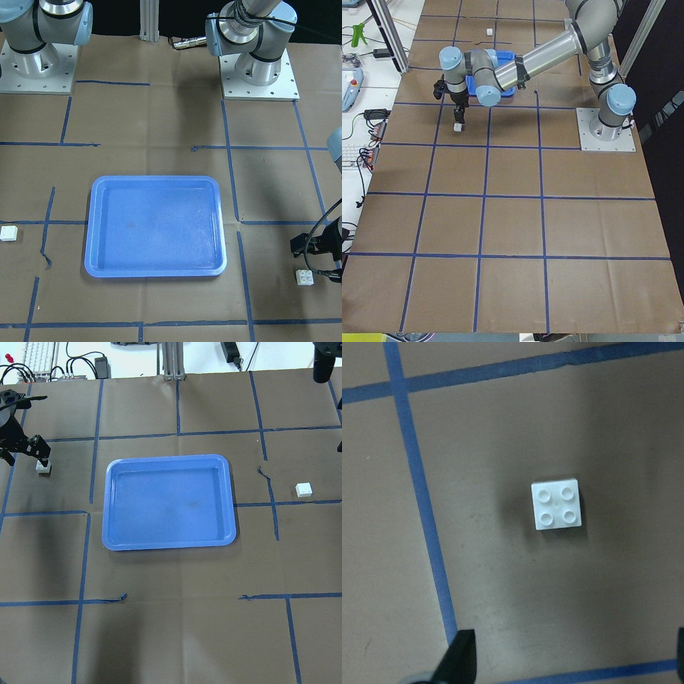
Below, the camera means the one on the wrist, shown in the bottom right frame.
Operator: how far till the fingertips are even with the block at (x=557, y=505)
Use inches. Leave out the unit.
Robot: 2.8
